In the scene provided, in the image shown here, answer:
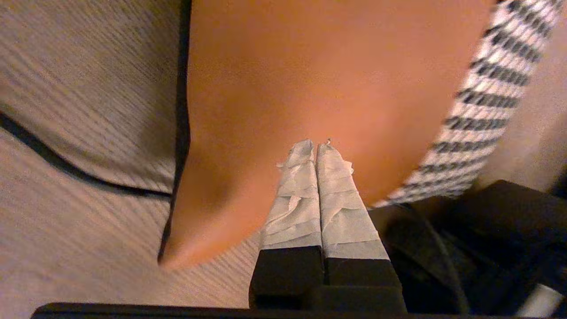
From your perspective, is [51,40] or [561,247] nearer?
[51,40]

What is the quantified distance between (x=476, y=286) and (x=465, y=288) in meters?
0.013

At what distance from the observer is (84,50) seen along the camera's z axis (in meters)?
0.213

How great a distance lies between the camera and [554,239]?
345 mm

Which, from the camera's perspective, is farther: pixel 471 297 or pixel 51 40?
pixel 471 297

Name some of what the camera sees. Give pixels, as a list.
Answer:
- brown fabric [310,79]

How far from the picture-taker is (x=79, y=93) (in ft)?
0.717

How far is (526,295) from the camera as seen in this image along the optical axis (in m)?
0.343

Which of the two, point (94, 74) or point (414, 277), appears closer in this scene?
point (94, 74)

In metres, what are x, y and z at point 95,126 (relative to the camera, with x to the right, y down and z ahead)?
(-0.146, -0.027, 0.224)

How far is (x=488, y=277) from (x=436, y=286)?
2.80 inches

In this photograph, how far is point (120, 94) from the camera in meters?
0.222

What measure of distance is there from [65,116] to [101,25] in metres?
0.074

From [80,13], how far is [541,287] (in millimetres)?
542

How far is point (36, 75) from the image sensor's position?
7.95 inches

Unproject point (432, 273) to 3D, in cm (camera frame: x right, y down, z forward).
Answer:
(22.3, 16.7, 42.2)

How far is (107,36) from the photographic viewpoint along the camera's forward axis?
0.704 feet

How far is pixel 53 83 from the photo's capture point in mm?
209
